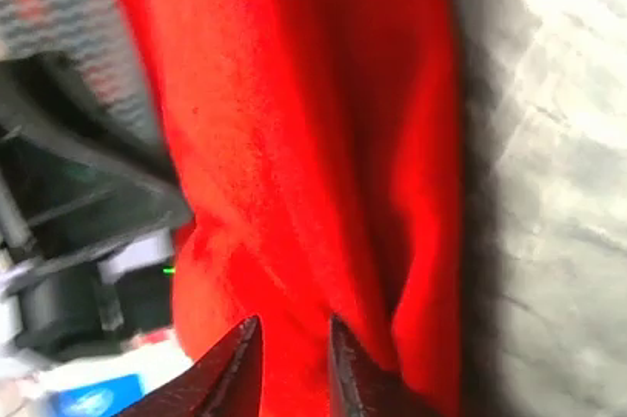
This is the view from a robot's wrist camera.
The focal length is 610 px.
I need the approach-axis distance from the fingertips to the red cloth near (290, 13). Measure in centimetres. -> about 3.8 centimetres
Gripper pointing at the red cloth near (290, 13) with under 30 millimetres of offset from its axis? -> no
